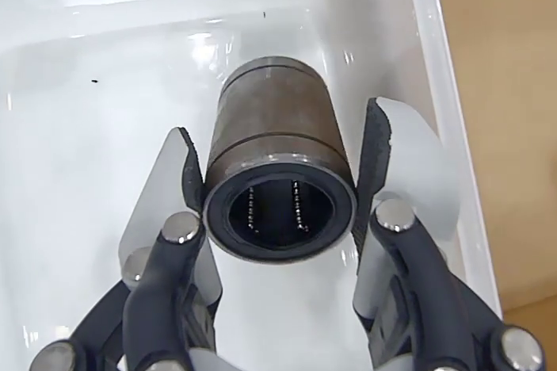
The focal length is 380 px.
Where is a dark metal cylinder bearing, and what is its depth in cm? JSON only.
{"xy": [272, 143], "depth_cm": 10.9}
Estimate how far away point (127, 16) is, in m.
0.192
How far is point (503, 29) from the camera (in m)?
0.213
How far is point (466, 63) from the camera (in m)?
0.208
